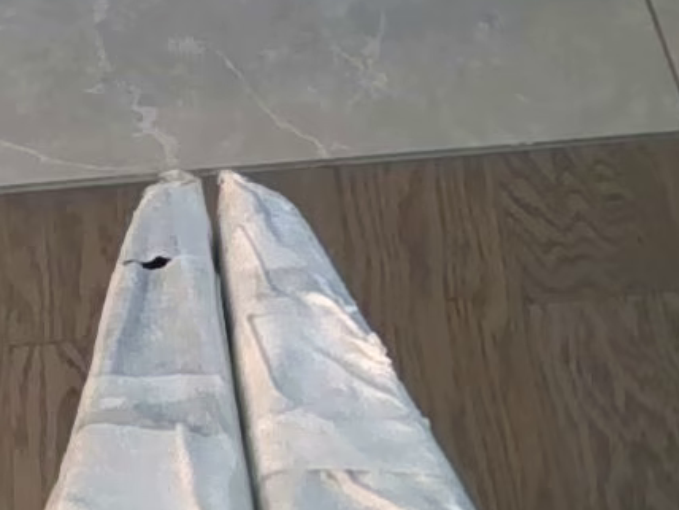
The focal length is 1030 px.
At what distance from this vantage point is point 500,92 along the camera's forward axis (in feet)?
2.965

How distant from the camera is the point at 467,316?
31.99 inches

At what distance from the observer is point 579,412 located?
0.796 meters

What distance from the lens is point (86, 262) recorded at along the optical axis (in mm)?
776

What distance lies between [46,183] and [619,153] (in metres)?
0.463

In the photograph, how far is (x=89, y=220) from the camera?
793mm

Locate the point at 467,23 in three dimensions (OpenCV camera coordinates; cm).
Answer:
(10.3, -20.0, 92.9)

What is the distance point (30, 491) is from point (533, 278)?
1.352 ft

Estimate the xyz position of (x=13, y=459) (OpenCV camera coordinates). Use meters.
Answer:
(-0.232, 0.147, 0.705)

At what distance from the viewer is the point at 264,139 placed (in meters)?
0.849

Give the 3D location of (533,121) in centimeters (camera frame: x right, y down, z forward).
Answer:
(15.2, -10.9, 89.6)

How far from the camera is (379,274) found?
0.815 m

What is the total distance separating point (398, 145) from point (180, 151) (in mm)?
178

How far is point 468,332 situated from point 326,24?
29.5 cm

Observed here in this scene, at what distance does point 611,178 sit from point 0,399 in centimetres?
51.2

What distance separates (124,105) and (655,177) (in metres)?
0.431

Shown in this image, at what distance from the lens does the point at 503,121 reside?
892 millimetres

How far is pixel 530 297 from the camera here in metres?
0.828
